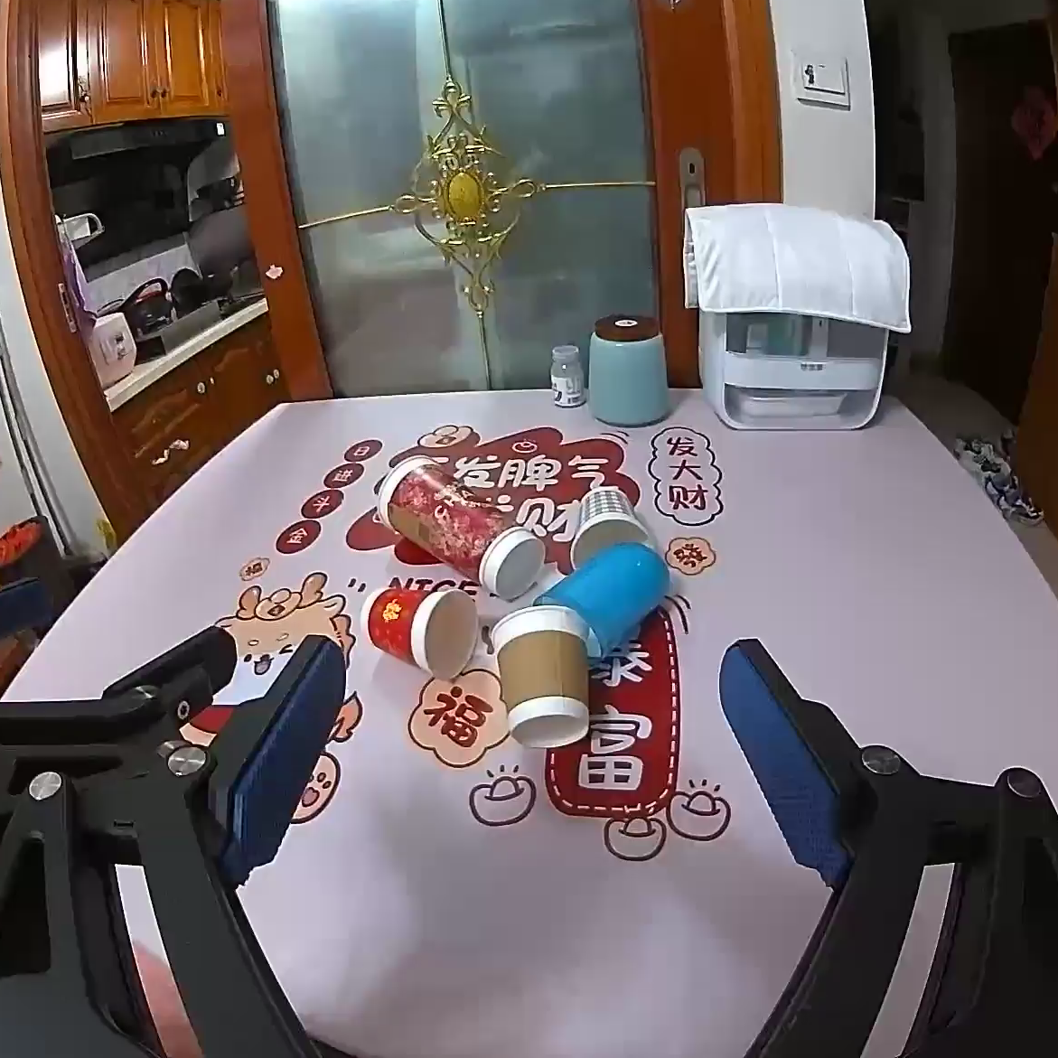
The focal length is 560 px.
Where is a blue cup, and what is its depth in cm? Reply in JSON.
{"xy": [613, 589], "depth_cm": 42.5}
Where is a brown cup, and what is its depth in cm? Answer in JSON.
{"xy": [542, 679], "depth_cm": 35.8}
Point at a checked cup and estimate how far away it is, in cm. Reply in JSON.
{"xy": [608, 521], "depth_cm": 47.5}
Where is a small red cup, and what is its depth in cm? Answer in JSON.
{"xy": [418, 627], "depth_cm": 40.1}
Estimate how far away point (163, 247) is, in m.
1.905
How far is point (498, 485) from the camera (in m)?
0.670
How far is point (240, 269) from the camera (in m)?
1.941
